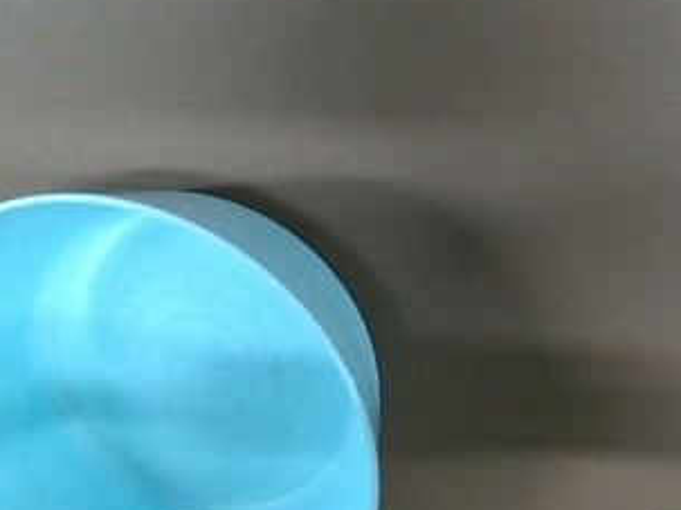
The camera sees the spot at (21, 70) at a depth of 0.235 m.
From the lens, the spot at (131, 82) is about 0.228 m away.
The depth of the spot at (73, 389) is 0.256 m.
